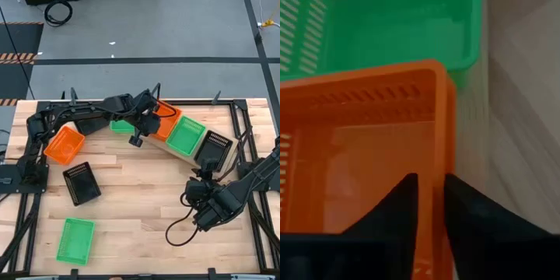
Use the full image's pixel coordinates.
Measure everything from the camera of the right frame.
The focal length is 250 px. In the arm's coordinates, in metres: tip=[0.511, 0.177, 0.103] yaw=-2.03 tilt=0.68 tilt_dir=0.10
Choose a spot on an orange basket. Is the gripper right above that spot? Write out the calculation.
Orange basket: at (333, 156)
Where the gripper would land: (475, 191)
Offset right in the picture ≈ -0.094 m
Offset up in the picture ≈ 0.025 m
Picture right, in the arm's axes = (cos(yaw), sin(yaw)) = (cos(-2.03), sin(-2.03)) = (-0.443, -0.896)
Picture up, in the arm's axes = (-sin(yaw), cos(yaw)) = (0.896, -0.443)
Move = offset right × picture right + offset up × picture up = -0.094 × (-0.443, -0.896) + 0.025 × (0.896, -0.443) = (0.064, 0.073) m
New position = tip + move = (0.511, 0.177) + (0.064, 0.073) = (0.575, 0.250) m
Length of the move = √(0.064² + 0.073²) = 0.097 m
Lined up (within 0.02 m)? 0.097 ≥ 0.02, so no
